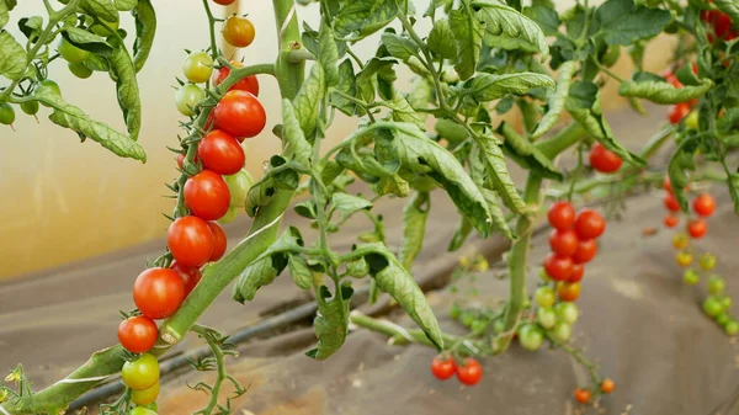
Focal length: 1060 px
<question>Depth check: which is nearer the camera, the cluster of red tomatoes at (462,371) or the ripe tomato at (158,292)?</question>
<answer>the ripe tomato</answer>
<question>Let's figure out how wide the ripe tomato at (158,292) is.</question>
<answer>roughly 3.1 centimetres</answer>
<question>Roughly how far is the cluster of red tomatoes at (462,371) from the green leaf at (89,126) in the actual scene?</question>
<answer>I'd say 54.4 centimetres.</answer>
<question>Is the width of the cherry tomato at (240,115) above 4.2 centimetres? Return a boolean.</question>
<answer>false</answer>
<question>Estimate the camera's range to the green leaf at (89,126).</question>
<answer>Roughly 57.6 centimetres from the viewpoint.</answer>
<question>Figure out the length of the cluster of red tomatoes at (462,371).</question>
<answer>Roughly 4.9 centimetres at its longest.</answer>
